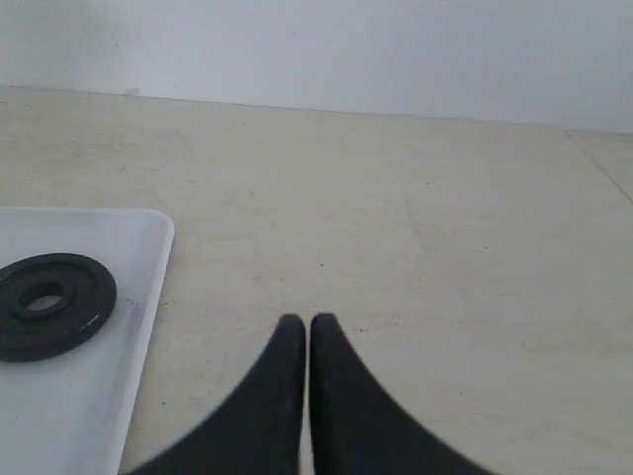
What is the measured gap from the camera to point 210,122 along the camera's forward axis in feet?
2.01

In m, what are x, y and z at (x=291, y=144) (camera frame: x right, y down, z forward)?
(-0.027, -0.085, 0.577)

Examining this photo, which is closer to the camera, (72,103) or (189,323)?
(189,323)

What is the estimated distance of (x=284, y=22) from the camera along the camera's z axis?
595 millimetres

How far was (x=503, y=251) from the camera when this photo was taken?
436 millimetres

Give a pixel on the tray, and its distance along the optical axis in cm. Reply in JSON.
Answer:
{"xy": [119, 327], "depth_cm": 33.4}

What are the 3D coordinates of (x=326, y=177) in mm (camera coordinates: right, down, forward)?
(13, -42, 521)

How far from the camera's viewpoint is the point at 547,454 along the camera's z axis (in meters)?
0.28

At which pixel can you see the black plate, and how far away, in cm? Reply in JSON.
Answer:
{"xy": [47, 304], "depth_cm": 34.5}

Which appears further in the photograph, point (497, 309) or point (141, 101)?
point (141, 101)

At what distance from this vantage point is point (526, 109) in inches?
25.91

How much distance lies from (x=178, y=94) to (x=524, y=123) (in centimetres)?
47.1

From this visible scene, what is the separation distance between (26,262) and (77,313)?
7.0cm

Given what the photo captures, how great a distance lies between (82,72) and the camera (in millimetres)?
643

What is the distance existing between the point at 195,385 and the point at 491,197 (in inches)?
13.94

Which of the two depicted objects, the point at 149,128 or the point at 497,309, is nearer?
the point at 497,309

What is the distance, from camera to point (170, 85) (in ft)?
2.13

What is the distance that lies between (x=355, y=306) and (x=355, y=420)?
29.7cm

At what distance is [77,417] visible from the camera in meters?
0.28
